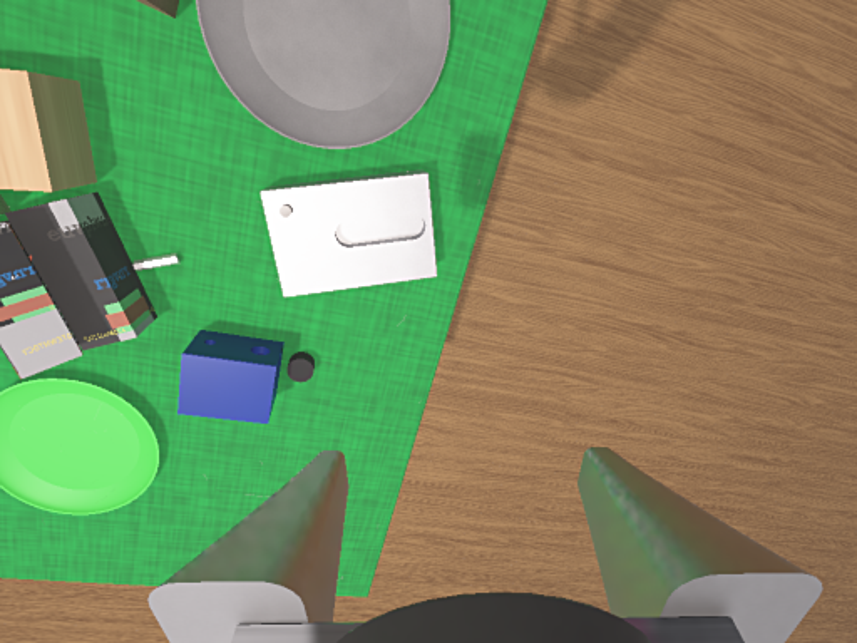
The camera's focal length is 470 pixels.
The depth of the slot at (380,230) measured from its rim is 1.2 centimetres.
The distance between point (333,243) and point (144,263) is 13.8 centimetres.
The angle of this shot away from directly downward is 24 degrees.
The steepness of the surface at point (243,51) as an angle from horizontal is 23 degrees.
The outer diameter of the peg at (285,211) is 0.8 centimetres.
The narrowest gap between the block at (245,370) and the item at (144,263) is 5.4 centimetres.
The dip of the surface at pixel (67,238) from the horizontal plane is 0 degrees.
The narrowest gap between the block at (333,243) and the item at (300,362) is 5.8 centimetres.
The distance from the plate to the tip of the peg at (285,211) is 0.8 centimetres.
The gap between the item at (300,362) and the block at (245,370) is 0.6 centimetres.
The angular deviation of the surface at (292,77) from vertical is 90 degrees.
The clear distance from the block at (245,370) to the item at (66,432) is 4.4 centimetres.
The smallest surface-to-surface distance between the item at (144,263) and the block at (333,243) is 7.2 centimetres.
